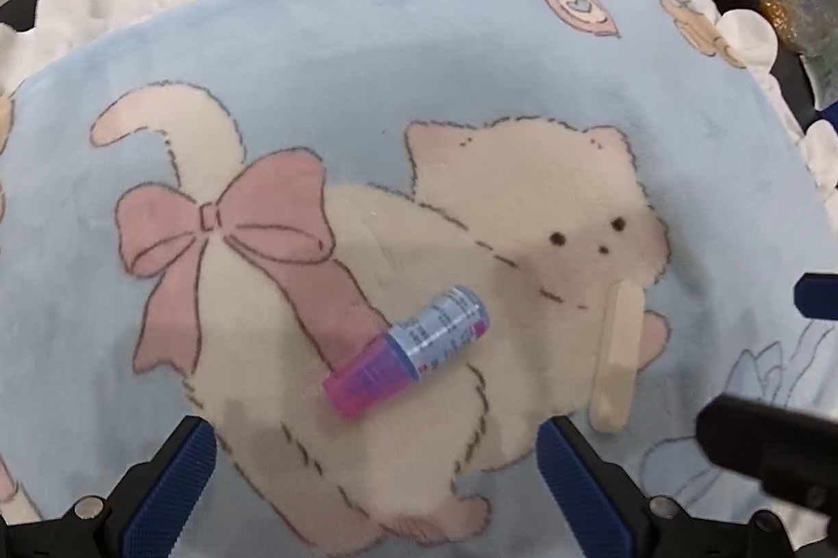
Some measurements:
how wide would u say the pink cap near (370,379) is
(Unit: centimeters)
1.5 cm
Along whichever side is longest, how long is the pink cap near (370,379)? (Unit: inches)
1.1 in
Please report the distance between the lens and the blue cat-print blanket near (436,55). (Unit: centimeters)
17.3 cm
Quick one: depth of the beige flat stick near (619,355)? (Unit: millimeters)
142 mm
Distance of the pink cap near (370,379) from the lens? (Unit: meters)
0.126 m
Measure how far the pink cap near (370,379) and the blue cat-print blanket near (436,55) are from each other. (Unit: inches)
6.0 in
